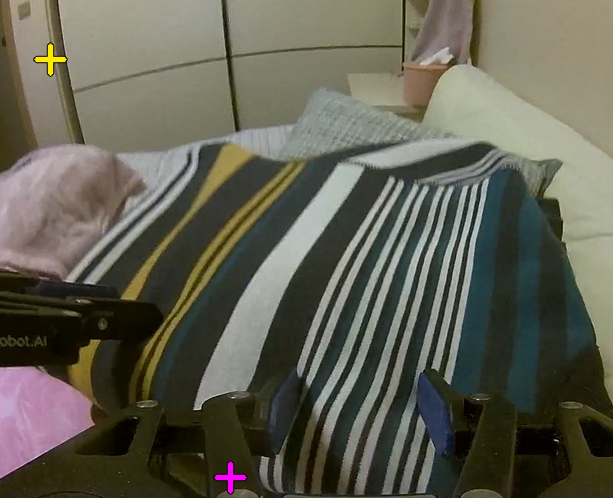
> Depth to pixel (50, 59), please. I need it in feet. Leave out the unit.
5.5
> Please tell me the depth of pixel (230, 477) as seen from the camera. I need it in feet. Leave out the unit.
0.2
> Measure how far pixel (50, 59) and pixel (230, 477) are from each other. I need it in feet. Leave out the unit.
7.6
